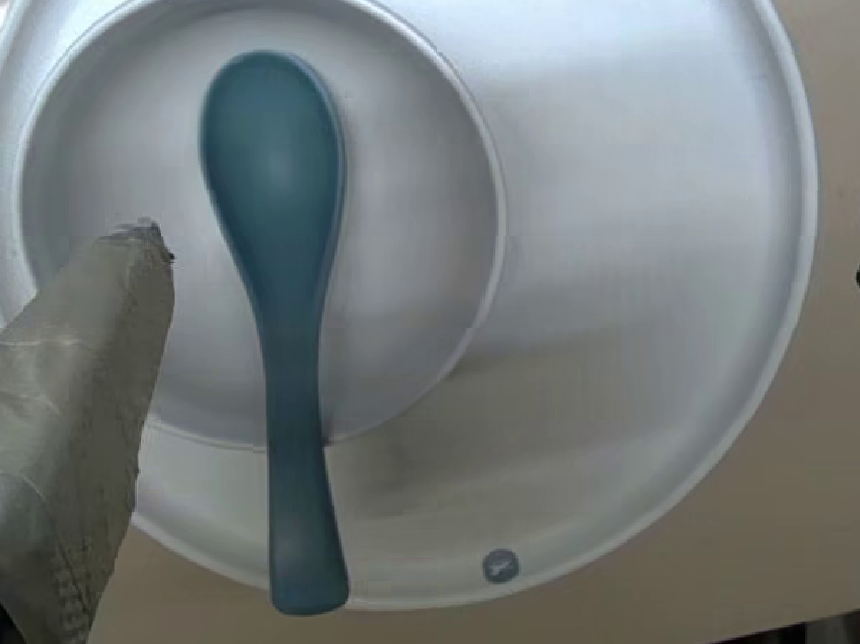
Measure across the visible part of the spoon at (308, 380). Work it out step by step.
Actual size ≈ 14.5 cm
Edges: (256, 51), (343, 602)
Apparent size = √((343 - 256)² + (602 - 51)²) = 558 px
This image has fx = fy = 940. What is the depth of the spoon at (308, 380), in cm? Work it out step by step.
Distance = focal length · actual size / apparent size = 940 · 14.5 / 558 = 24.4 cm
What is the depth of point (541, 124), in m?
0.28
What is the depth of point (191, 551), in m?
0.30
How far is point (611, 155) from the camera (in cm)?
28.8
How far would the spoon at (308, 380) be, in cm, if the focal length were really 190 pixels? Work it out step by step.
Distance = focal length · actual size / apparent size = 190 · 14.5 / 558 = 4.9 cm
